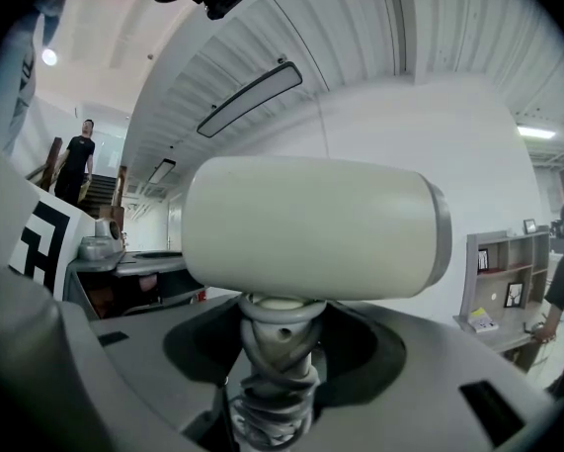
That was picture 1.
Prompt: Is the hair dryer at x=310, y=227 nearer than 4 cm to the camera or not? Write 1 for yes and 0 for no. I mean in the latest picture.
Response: 0

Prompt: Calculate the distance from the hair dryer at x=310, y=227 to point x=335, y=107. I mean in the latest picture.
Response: Around 170.8 cm

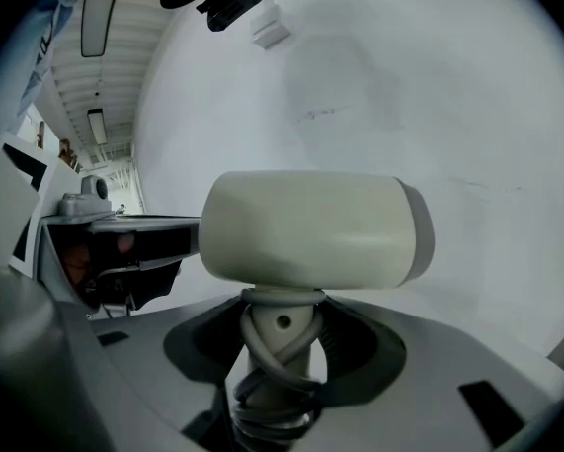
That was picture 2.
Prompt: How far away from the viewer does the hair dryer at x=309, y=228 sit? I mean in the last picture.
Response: Around 5.8 cm

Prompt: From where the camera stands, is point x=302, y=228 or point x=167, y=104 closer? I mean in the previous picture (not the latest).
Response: Point x=302, y=228

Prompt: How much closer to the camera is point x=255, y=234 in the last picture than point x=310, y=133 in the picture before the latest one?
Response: 125.3 cm

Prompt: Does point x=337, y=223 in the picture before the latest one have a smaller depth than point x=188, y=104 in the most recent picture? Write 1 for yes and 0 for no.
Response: 1

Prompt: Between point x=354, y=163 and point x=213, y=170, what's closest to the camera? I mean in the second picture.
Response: Point x=354, y=163

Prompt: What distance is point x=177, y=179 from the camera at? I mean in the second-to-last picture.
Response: Around 300.1 cm

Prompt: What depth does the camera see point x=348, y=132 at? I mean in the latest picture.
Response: Around 21.6 cm

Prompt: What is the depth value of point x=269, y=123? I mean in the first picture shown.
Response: Around 161.2 cm

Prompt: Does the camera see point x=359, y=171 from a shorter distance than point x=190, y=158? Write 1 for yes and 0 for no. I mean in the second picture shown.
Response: 1

